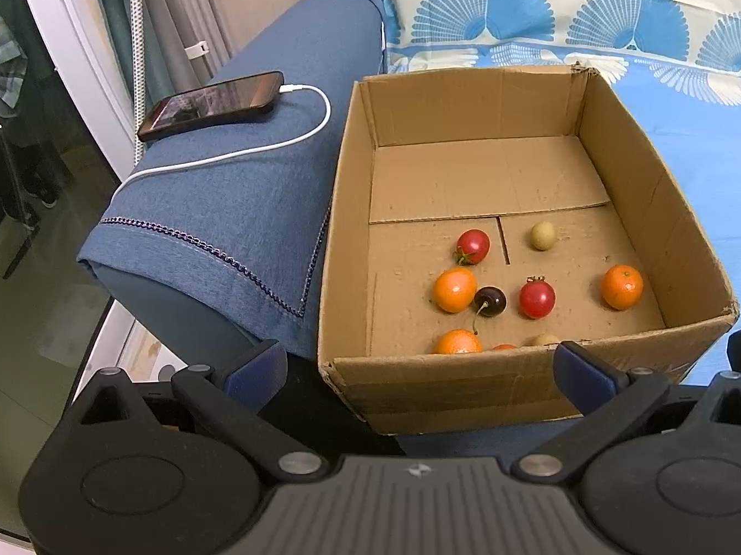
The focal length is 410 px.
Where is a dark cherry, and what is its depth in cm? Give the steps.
Position in the image: (490, 300)
Opposite edges: (473, 301), (506, 301)
Apparent span = 506 - 473 = 33 px
Actual span ≈ 2.9 cm
Depth = focal length * actual span / apparent span = 410 * 2.9 / 33 = 36.0 cm
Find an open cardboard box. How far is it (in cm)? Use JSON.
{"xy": [676, 208], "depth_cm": 29.2}
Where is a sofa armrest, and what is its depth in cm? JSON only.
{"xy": [258, 186], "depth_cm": 32.7}
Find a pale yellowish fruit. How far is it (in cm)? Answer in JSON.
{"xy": [543, 236], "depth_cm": 38.2}
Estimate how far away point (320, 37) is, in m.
0.511
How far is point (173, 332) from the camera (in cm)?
31.1
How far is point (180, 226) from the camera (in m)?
0.274
